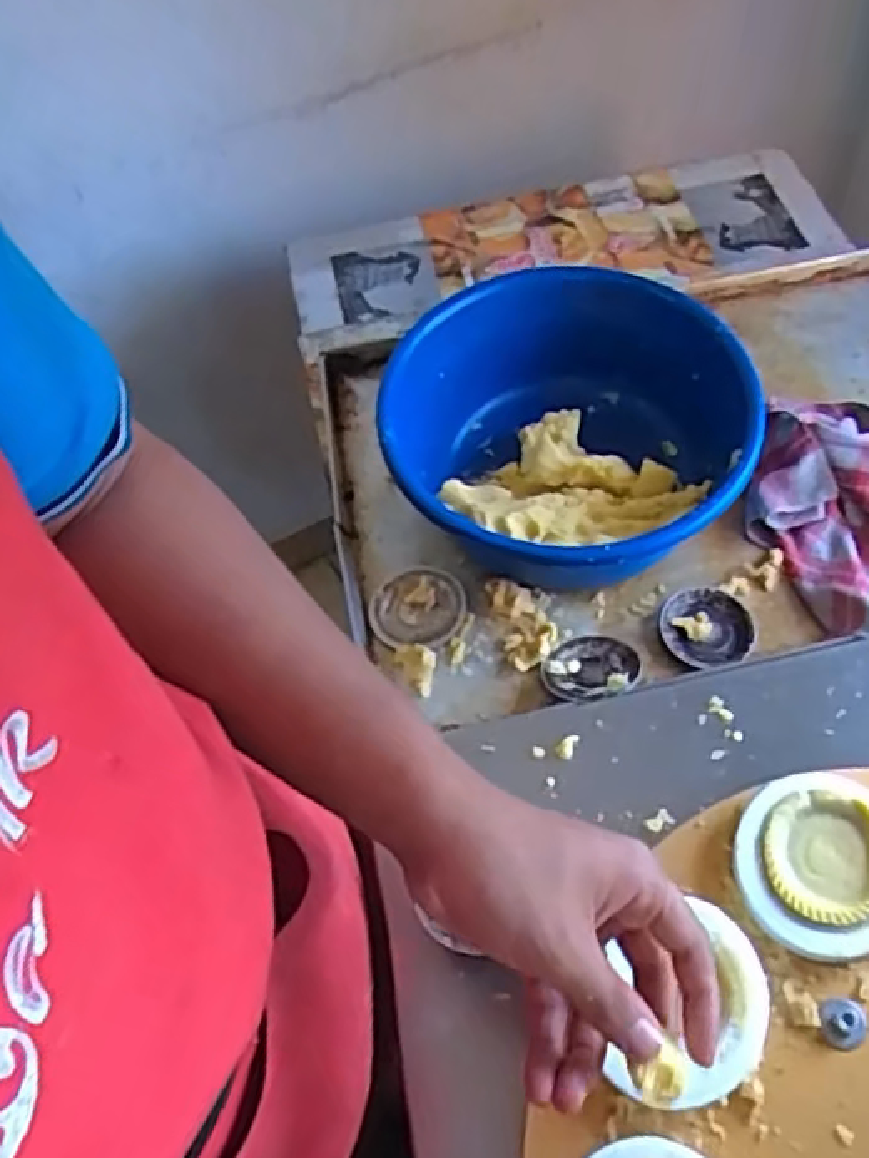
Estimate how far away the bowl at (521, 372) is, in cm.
79.0
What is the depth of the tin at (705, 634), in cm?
75.6
